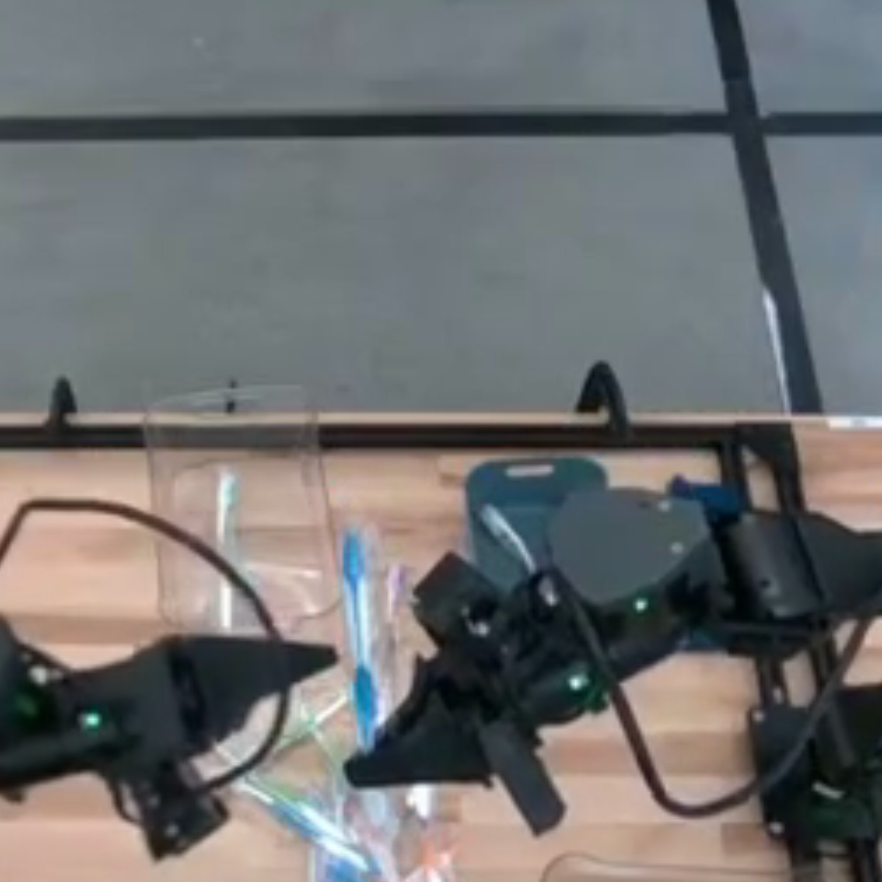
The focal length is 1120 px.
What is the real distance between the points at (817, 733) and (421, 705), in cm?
45.5
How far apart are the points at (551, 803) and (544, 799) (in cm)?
0.5
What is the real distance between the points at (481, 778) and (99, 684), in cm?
21.4
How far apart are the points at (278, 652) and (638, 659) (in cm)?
19.3
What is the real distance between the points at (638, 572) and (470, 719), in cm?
13.2
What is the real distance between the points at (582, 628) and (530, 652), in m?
0.034
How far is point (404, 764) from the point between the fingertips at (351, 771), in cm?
3.3
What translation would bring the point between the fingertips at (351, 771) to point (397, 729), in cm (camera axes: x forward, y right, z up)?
-0.2, 2.6, 2.4
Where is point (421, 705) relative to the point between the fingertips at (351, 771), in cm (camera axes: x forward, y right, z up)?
-0.4, 4.0, 3.8
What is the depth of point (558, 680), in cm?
59.7
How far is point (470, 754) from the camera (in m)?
0.597
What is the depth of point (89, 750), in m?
0.608
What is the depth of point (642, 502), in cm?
53.7
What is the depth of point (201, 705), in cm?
57.6
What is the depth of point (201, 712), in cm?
57.6
